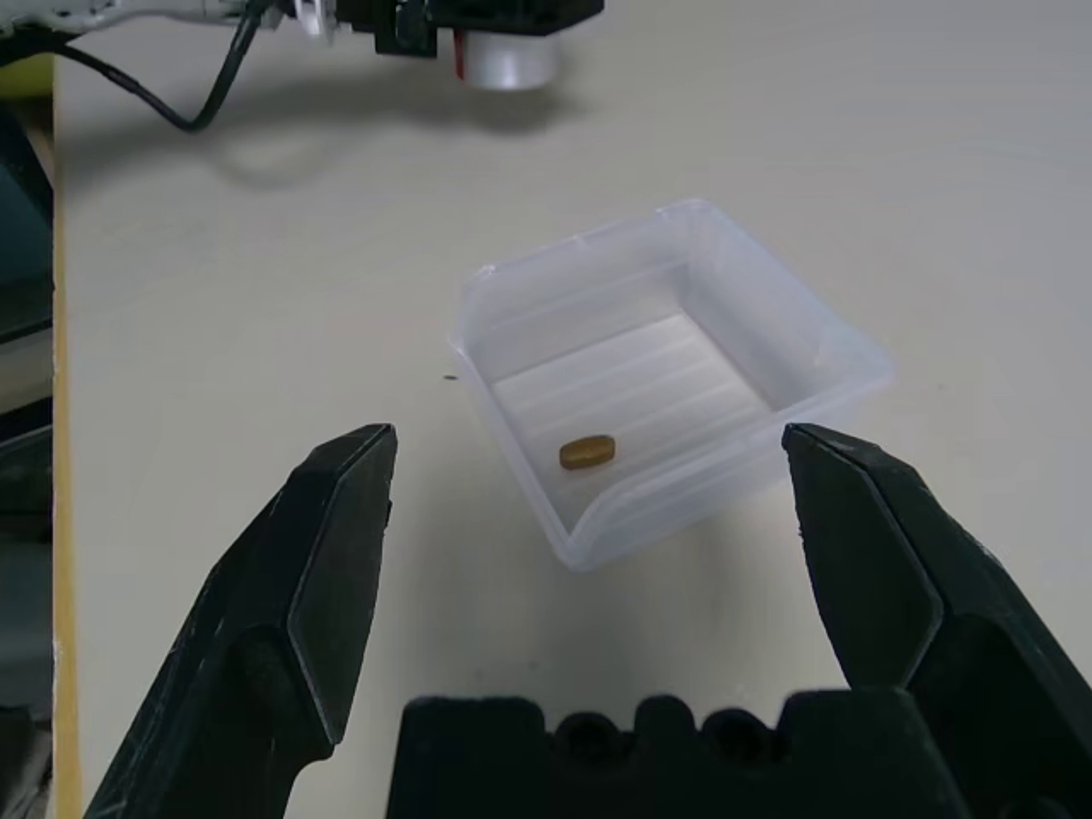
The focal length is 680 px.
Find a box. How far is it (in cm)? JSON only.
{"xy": [657, 333], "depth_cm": 24.9}
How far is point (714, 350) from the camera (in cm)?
24.2
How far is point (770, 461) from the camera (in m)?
0.202
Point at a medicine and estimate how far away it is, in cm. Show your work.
Position in the image: (586, 453)
Edge pixels: (559, 459), (615, 445)
Apparent size = sqrt((615 - 559)^2 + (459 - 445)^2) = 58 px
Physical size ≈ 1.8 cm
Distance from the camera = focal length * physical size / apparent size = 680 * 1.8 / 58 = 21.1 cm
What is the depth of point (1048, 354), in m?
0.230
